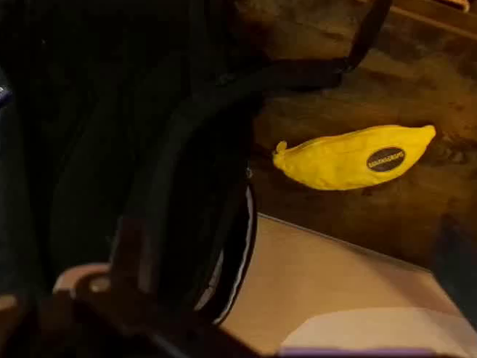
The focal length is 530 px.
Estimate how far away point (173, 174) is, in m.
0.613
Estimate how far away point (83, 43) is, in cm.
66.5
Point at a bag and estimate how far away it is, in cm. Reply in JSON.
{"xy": [116, 74], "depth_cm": 67.8}
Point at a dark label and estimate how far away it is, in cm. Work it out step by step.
Location: (387, 157)
Edges: (368, 168), (403, 150)
Apparent size = √((403 − 368)² + (168 − 150)²) = 39 px
Physical size ≈ 5.0 cm
Distance = focal length × physical size / apparent size = 530 × 5.0 / 39 = 67.9 cm
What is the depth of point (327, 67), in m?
0.688
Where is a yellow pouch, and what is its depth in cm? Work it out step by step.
Location: (348, 161)
Edges: (282, 171), (426, 147)
Apparent size = √((426 − 282)² + (171 − 147)²) = 146 px
Physical size ≈ 19.2 cm
Distance = focal length × physical size / apparent size = 530 × 19.2 / 146 = 69.7 cm
